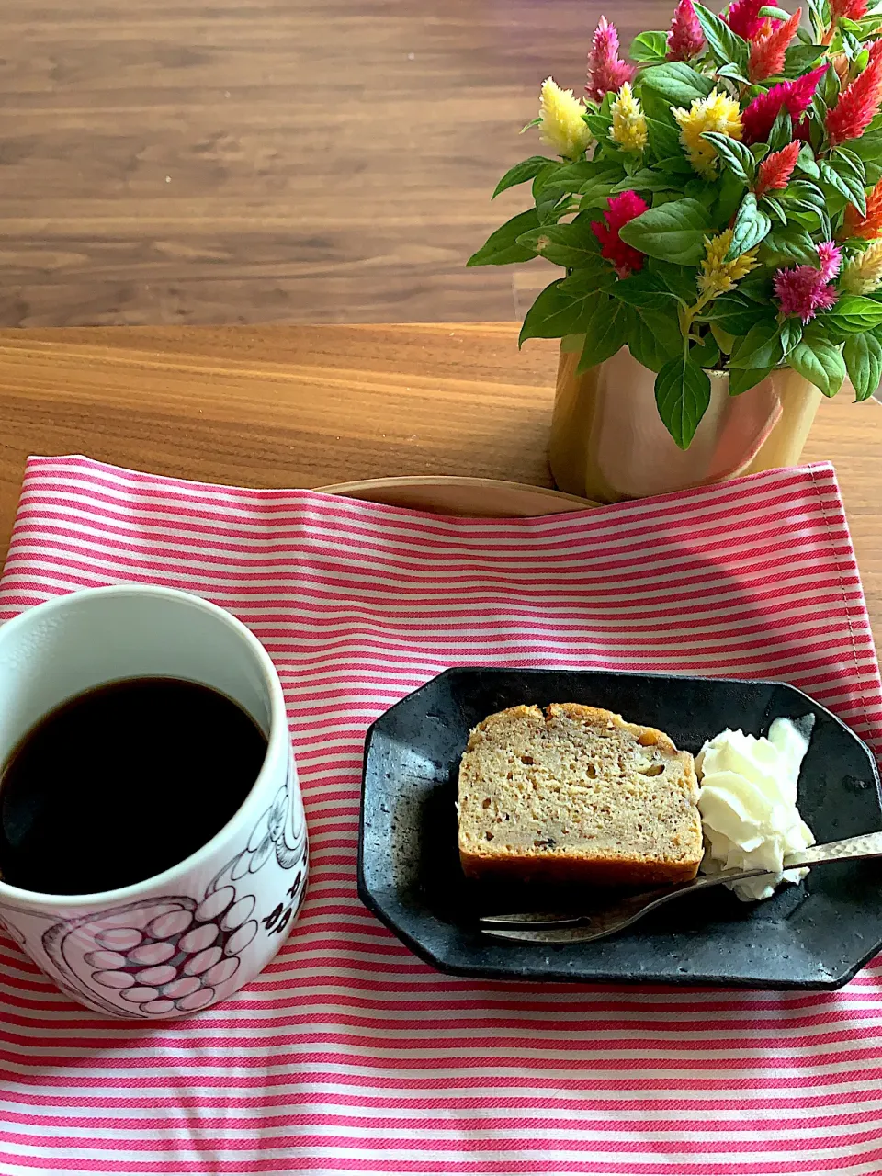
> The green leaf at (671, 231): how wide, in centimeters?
2.2 cm
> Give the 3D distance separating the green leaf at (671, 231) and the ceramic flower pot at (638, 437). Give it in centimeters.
11.6 cm
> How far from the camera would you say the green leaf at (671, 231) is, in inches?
23.7 in
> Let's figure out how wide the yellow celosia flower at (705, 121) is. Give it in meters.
0.027 m
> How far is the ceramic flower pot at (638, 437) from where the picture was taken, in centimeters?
69.7 cm
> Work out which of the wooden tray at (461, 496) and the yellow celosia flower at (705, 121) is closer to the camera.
the yellow celosia flower
